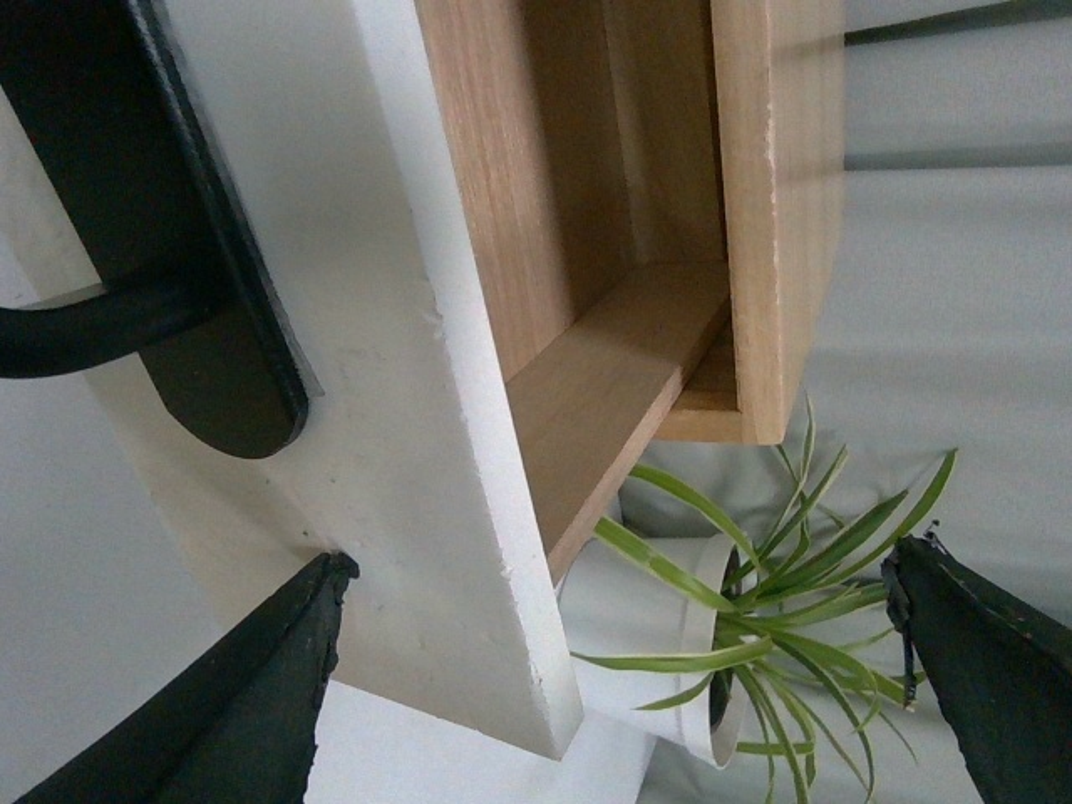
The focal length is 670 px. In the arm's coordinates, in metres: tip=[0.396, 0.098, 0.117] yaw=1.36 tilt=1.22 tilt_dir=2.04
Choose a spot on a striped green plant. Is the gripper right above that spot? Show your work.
Striped green plant: at (756, 622)
Where the gripper would land: (269, 535)
Gap right in the picture ≈ 0.412 m
Gap up in the picture ≈ -0.087 m
Picture right, in the arm's axes = (cos(yaw), sin(yaw)) = (cos(1.36), sin(1.36)) = (0.209, 0.978)
Picture up, in the arm's axes = (-sin(yaw), cos(yaw)) = (-0.978, 0.209)
Move = gap right × picture right + gap up × picture up = 0.412 × (0.209, 0.978) + (-0.087) × (-0.978, 0.209) = (0.171, 0.385) m
Target = tip + move = (0.396, 0.098) + (0.171, 0.385) = (0.567, 0.483) m
Length of the move = √(0.171² + 0.385²) = 0.421 m
Lined up (within 0.02 m)? 0.421 ≥ 0.02, so no
